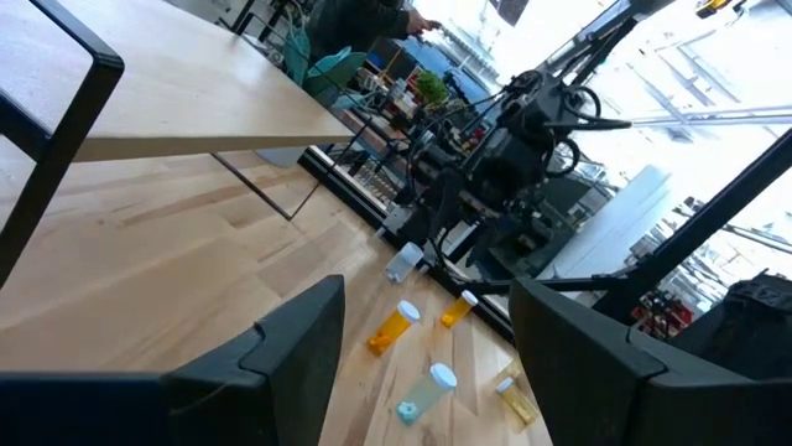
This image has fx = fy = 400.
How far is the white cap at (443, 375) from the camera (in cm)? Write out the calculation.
Real size ≈ 2.7 cm
Edge pixels: (433, 365), (455, 387)
Apparent size = √((455 - 433)² + (387 - 365)²) = 31 px
Distance = focal length × real size / apparent size = 400 × 2.7 / 31 = 34.8 cm
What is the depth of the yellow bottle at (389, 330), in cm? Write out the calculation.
Real size ≈ 7.0 cm
Edge pixels: (370, 349), (414, 306)
Apparent size = √((414 - 370)² + (349 - 306)²) = 62 px
Distance = focal length × real size / apparent size = 400 × 7.0 / 62 = 45.2 cm
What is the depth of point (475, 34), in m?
3.829
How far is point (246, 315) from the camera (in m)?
0.353
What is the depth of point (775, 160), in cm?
62.7
